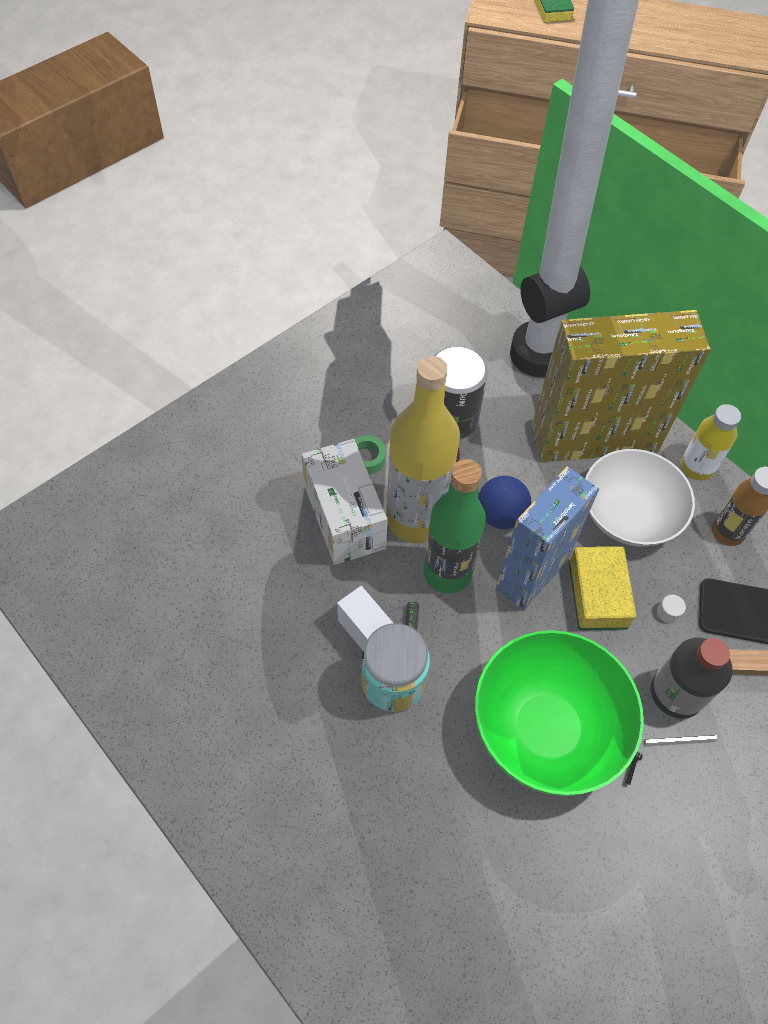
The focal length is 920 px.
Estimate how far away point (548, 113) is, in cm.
141.4
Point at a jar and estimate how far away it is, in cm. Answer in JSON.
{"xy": [394, 667], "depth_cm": 97.4}
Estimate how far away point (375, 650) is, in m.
0.982
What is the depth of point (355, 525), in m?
1.075
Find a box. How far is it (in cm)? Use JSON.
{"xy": [344, 501], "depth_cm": 109.1}
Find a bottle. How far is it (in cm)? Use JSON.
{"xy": [455, 531], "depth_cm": 99.3}
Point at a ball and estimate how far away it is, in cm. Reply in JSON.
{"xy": [504, 501], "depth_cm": 111.4}
